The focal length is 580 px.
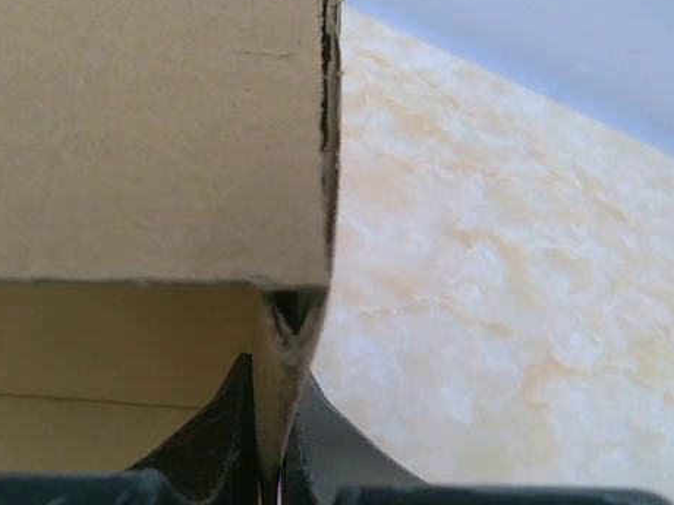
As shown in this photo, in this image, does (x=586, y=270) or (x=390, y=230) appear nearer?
(x=390, y=230)

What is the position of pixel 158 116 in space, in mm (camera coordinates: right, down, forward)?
(-20, -16, 65)

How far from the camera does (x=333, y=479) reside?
0.072m

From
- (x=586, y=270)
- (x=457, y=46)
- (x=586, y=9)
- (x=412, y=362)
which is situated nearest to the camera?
(x=412, y=362)

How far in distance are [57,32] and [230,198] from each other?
0.034 m

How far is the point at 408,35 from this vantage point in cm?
42.9

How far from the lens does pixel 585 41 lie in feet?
1.343

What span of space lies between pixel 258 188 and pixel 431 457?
0.226 metres

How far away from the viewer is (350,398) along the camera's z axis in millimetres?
264

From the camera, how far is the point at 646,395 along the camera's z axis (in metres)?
0.310

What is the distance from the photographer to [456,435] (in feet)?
0.879

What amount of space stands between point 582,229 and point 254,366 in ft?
0.960

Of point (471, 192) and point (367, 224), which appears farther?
point (471, 192)

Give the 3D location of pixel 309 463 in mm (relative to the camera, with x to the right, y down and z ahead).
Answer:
(-4, 30, 79)

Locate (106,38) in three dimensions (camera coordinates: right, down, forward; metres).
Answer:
(-0.029, -0.027, 0.071)

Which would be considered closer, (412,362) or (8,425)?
(8,425)

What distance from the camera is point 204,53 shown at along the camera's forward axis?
72mm

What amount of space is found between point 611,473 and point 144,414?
0.221 m

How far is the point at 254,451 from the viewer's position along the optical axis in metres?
0.083

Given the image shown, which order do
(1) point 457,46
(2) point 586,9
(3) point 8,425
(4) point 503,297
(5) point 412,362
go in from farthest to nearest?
(1) point 457,46
(2) point 586,9
(4) point 503,297
(5) point 412,362
(3) point 8,425

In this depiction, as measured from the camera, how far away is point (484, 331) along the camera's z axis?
304 millimetres

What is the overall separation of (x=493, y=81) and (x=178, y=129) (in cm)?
39.7

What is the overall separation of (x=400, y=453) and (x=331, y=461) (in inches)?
7.42
